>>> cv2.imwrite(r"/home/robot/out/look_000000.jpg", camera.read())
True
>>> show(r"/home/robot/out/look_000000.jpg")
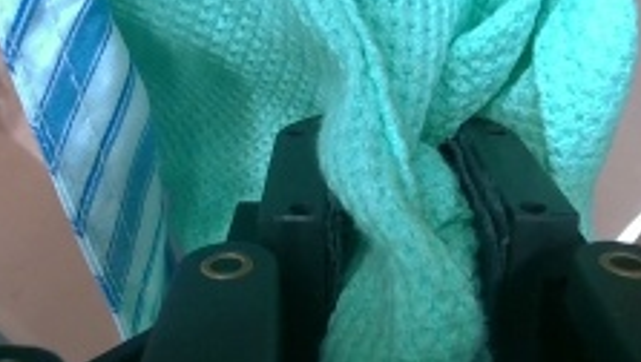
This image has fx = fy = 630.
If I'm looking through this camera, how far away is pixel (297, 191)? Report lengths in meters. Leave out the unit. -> 0.088
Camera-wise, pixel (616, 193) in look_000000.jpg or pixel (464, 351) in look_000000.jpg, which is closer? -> pixel (464, 351) in look_000000.jpg
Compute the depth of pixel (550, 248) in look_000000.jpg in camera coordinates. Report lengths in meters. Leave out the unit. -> 0.081
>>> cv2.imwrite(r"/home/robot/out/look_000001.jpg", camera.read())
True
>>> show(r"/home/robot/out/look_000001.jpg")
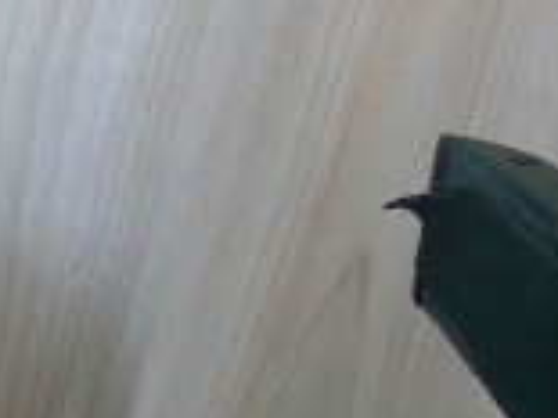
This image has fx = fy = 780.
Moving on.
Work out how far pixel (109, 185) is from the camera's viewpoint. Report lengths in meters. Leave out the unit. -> 0.194
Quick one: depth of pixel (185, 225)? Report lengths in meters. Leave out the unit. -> 0.190
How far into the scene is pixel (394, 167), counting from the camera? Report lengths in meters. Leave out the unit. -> 0.188
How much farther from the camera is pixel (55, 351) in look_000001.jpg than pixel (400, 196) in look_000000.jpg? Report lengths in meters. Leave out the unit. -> 0.106
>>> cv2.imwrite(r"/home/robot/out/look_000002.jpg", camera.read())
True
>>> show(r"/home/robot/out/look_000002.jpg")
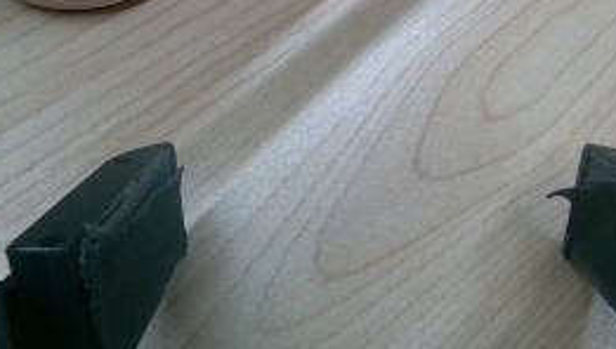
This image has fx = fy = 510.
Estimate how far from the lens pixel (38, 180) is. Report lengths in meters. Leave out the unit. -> 0.117
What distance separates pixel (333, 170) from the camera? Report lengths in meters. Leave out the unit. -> 0.114
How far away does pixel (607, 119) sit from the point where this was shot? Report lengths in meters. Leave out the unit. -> 0.117
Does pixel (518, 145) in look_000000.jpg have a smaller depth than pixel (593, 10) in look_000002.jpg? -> yes
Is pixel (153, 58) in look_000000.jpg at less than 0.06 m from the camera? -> no
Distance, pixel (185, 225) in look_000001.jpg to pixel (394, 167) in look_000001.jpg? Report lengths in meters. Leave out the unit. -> 0.050
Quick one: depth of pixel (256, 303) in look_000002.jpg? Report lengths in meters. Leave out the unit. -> 0.102
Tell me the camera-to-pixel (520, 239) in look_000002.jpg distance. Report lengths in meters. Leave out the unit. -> 0.105
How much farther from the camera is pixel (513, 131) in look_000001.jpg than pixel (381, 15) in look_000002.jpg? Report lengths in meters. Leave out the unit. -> 0.055
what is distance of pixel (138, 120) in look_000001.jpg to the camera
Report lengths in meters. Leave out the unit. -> 0.197
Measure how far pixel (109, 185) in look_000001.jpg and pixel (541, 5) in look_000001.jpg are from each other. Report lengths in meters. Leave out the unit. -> 0.108
